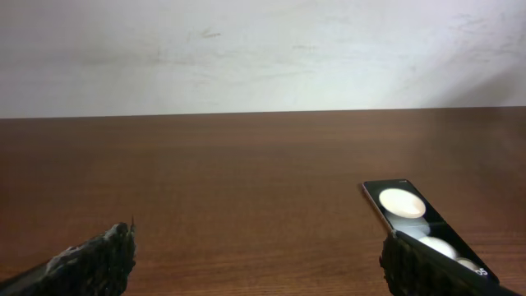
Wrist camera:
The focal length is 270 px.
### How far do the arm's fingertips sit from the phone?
The fingertips are 0.307m from the phone.

